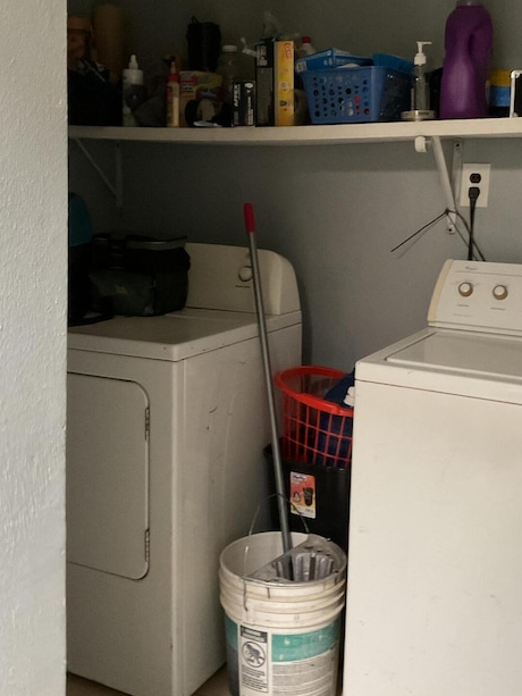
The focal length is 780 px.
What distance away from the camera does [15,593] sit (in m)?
1.16

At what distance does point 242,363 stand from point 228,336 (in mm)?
104

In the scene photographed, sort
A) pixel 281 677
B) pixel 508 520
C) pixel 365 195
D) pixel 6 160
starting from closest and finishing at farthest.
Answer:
pixel 6 160 → pixel 508 520 → pixel 281 677 → pixel 365 195

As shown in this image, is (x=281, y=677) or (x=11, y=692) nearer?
(x=11, y=692)

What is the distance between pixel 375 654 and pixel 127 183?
171 centimetres

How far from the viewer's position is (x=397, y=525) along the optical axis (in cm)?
169

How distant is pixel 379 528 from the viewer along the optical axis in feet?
5.62

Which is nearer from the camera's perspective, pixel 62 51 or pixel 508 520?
pixel 62 51

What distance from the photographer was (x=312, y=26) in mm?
2310

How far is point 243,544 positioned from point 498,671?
72cm

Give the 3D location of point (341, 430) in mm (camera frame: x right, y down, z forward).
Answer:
(206, 212, 2030)

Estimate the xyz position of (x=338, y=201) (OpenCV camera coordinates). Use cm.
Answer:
(24, -44, 235)

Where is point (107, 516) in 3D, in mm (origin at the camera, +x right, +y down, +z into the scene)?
(-376, 410, 1979)

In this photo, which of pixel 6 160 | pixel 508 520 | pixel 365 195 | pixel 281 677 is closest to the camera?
pixel 6 160

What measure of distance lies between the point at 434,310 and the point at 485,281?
15 centimetres

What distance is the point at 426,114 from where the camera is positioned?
194cm

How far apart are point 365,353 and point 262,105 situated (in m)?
0.80

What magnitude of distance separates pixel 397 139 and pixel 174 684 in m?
1.48

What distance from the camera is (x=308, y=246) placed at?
2.42 meters

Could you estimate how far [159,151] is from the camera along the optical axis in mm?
2625

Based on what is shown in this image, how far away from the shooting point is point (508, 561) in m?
1.58

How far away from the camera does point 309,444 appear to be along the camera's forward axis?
2.11 metres

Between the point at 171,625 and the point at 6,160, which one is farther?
the point at 171,625
